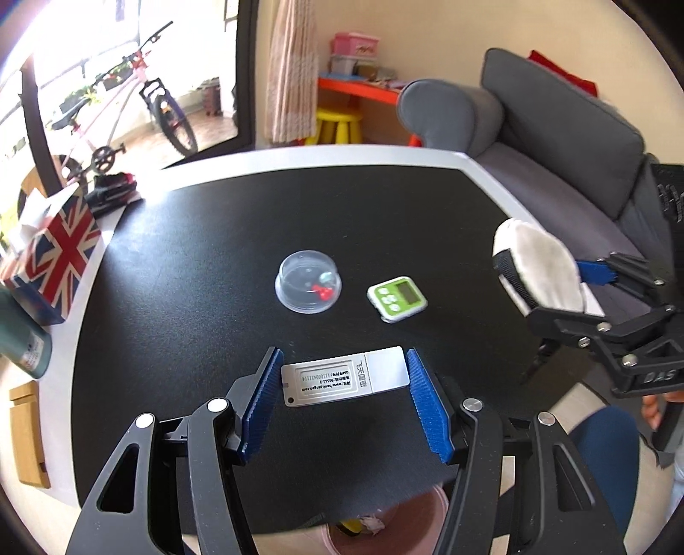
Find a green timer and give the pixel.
(397, 297)

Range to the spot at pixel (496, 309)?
I'd estimate 26 cm.

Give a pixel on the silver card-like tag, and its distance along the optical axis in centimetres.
(345, 375), 11 cm

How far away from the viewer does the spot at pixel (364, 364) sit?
Roughly 11 cm.

